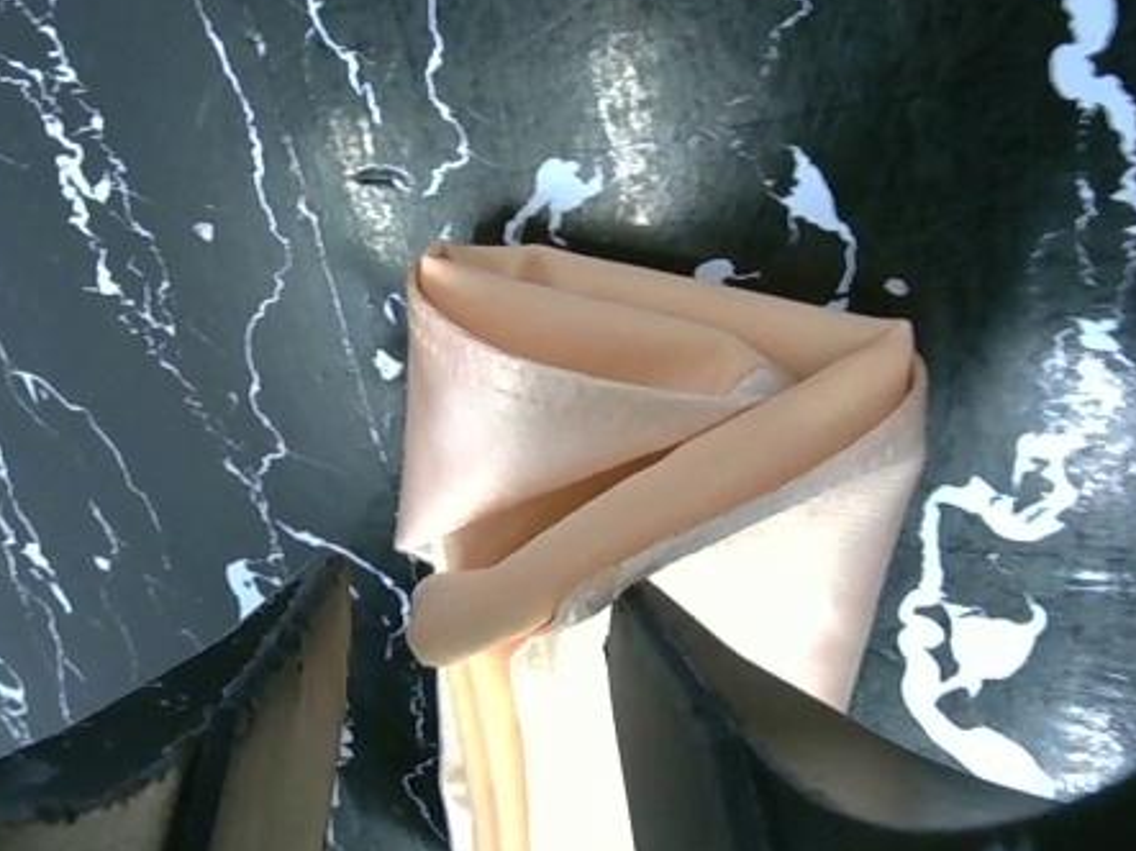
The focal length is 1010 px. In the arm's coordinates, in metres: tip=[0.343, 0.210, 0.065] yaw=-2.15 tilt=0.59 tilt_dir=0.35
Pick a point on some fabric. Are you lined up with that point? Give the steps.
Fabric: at (619, 424)
Spot straight below the gripper: (473, 585)
Error right in the picture ≈ 0.014 m
Error up in the picture ≈ 0.021 m
Picture right, in the arm's axes = (cos(yaw), sin(yaw)) = (cos(-2.15), sin(-2.15)) = (-0.547, -0.837)
Picture up, in the arm's axes = (-sin(yaw), cos(yaw)) = (0.837, -0.547)
Move = error right × picture right + error up × picture up = 0.014 × (-0.547, -0.837) + 0.021 × (0.837, -0.547) = (0.010, -0.023) m
New position = tip + move = (0.343, 0.210) + (0.010, -0.023) = (0.353, 0.187) m
Distance to move = √(0.010² + (-0.023)²) = 0.025 m
Lined up (within 0.02 m)? 0.025 ≥ 0.02, so no
